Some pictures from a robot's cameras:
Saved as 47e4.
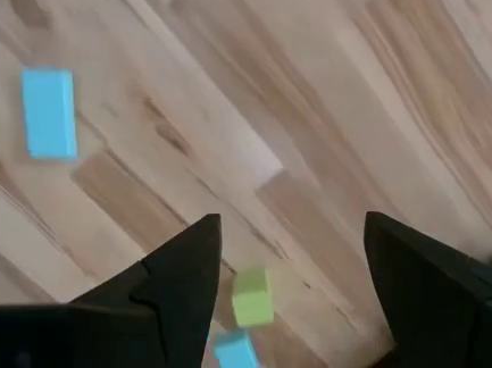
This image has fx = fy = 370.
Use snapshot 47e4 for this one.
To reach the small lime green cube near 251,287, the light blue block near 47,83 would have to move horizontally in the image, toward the right.
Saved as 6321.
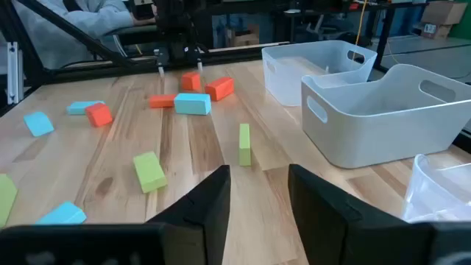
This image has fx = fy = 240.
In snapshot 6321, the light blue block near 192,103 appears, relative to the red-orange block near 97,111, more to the right.
